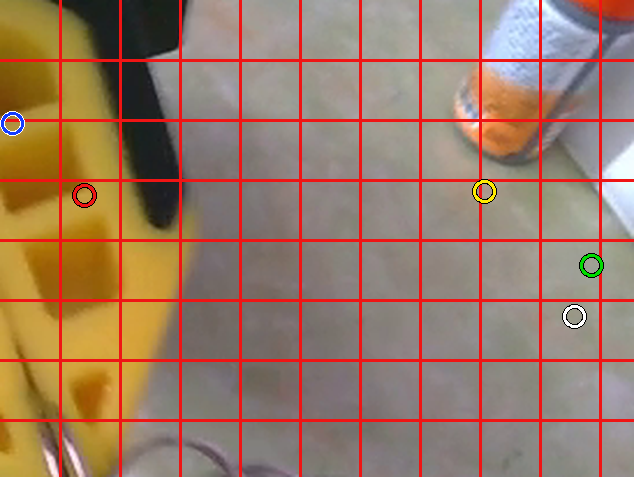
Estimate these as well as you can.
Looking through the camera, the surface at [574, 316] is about forty-one centimetres away.
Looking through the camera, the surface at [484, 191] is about forty-four centimetres away.
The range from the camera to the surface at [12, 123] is ten centimetres.
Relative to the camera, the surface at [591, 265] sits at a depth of forty-three centimetres.
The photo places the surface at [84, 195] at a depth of ten centimetres.
